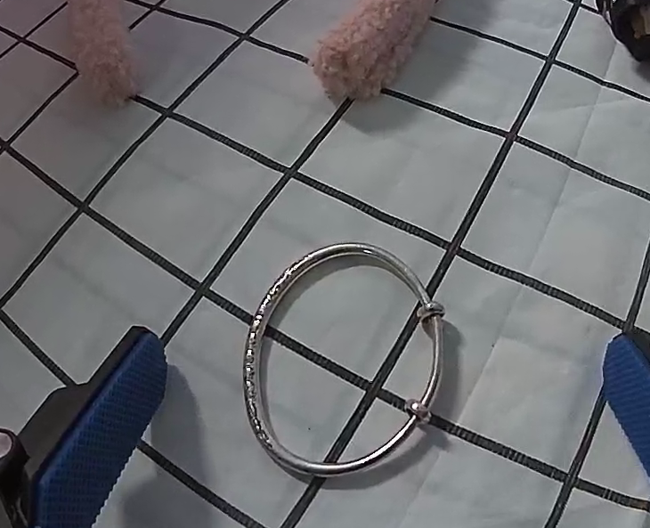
how far away is the spot at pixel (264,109) from the camera in this shot
(Unit: inches) Just the number. 6.1
How far does the camera sit from the spot at pixel (134,511) (inches)? Just the number. 4.2
From where this photo was taken, how far away is the spot at pixel (95,515) (inches)? Just the number. 3.2
Please tell me the depth of the spot at pixel (607,231) as seen from the camera. (Unit: inches) Just the number. 5.0
